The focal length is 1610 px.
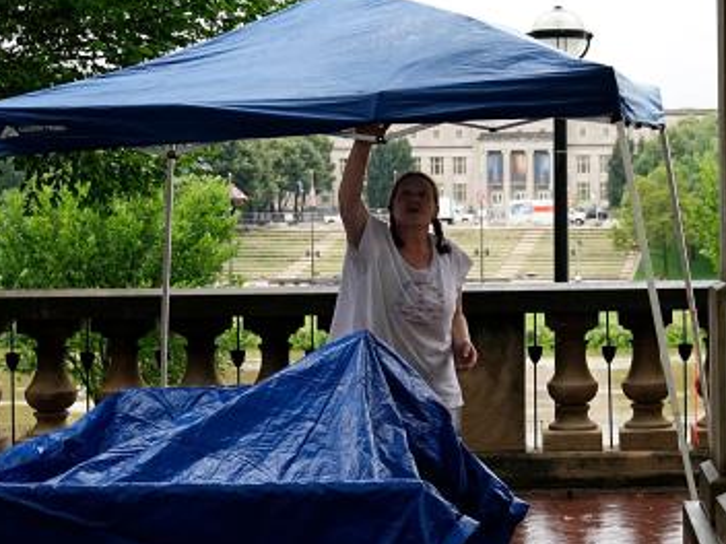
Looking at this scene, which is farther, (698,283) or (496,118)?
(698,283)

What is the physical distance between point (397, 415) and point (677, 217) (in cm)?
208

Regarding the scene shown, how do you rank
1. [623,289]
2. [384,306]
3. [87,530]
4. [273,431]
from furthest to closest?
[623,289], [384,306], [273,431], [87,530]

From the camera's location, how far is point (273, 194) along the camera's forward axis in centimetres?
6176

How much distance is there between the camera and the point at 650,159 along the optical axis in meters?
63.9

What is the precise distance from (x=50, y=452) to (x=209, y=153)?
14.6 meters

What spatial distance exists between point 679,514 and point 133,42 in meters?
7.91

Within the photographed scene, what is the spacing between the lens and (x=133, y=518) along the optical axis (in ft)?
15.5

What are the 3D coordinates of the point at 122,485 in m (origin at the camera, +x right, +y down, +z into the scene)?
(-0.69, 0.62, 4.81)

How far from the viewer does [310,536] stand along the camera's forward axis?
4.74m

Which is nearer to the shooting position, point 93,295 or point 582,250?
point 93,295

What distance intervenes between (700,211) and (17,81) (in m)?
49.1

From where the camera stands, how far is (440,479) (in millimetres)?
6017

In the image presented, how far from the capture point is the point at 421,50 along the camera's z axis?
6971mm

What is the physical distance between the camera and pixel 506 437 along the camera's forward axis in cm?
992

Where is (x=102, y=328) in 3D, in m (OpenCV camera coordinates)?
(-1.62, 0.35, 10.41)

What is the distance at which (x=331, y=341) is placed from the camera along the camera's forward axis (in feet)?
21.6

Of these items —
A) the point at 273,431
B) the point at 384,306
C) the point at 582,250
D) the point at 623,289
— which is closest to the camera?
the point at 273,431

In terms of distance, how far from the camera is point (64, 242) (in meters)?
57.3

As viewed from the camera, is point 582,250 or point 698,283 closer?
point 698,283

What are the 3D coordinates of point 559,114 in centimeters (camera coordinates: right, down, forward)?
(77, -62, 624)

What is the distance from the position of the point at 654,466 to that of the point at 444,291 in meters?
2.97

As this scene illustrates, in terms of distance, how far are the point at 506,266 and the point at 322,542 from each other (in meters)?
70.7
